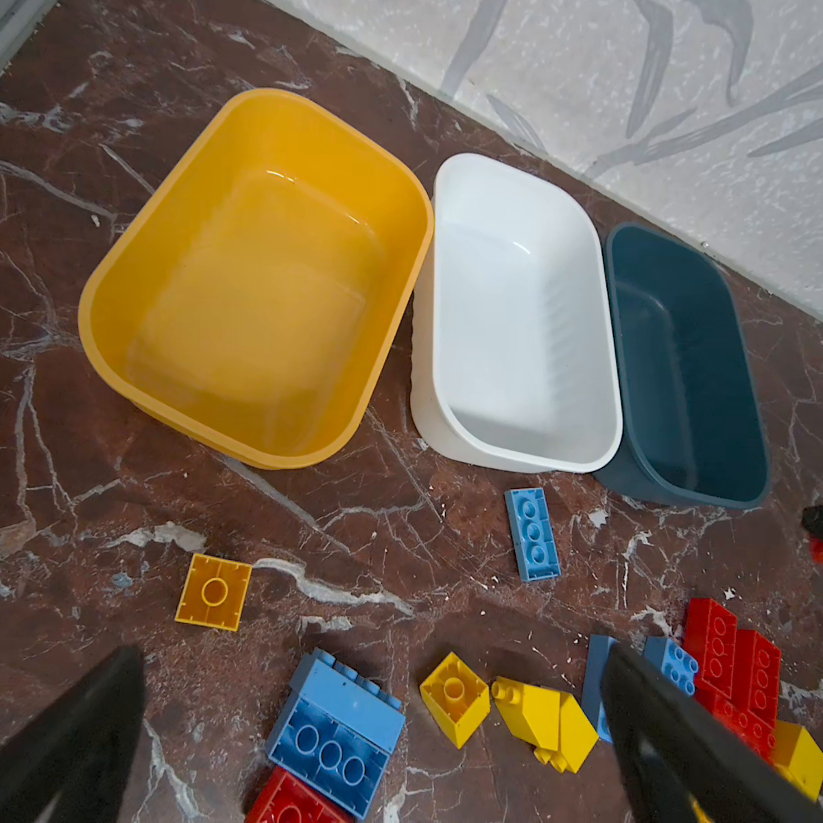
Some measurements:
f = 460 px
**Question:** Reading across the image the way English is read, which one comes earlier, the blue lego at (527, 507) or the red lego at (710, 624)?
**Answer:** the blue lego

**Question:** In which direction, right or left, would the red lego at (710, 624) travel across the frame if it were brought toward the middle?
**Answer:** left

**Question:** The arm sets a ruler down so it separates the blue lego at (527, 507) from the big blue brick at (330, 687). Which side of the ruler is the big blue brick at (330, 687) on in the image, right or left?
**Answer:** left

